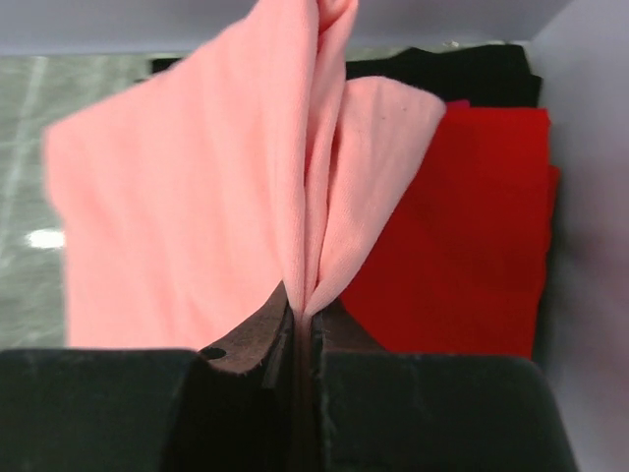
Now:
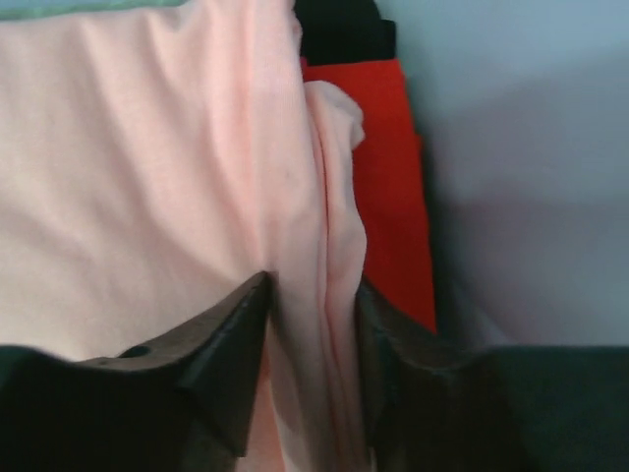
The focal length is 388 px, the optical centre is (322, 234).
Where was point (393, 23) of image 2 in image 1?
[540, 78]
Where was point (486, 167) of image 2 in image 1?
[603, 198]
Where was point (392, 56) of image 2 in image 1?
[535, 105]
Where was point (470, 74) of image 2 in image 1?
[601, 128]
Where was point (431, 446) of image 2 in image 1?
on the gripper
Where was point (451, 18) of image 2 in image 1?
[593, 85]
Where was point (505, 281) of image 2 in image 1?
[604, 286]
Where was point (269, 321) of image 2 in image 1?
moved
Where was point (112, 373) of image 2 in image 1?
on the gripper
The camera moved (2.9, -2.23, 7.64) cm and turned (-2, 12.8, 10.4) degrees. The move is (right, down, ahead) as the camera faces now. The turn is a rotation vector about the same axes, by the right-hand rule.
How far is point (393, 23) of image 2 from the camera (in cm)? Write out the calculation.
Same point in image 1: (540, 78)
Lens distortion: small
Without the rotation = (540, 78) rotated by (2, -12.8, -10.4) degrees = (410, 49)
Shift in y = 49 - 23 = 26 px
Pixels from centre = 49 - 234 = -185 px
Depth = (focal length * move down - pixels from centre * move ahead) / shift = (388 * (-2.23) - (-185) * 7.64) / 26 = (-865.24 - (-1413.4)) / 26 = 548.16 / 26 = 21.1 cm
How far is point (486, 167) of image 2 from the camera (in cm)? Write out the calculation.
Same point in image 1: (603, 198)
Lens distortion: small
Without the rotation = (603, 198) rotated by (2, -12.8, -10.4) degrees = (479, 152)
Shift in y = 152 - 167 = -15 px
Pixels from centre = 152 - 234 = -82 px
Depth = (focal length * move down - pixels from centre * move ahead) / shift = (388 * (-2.23) - (-82) * 7.64) / (-15) = (-865.24 - (-626.48)) / (-15) = -238.76 / (-15) = 15.9 cm
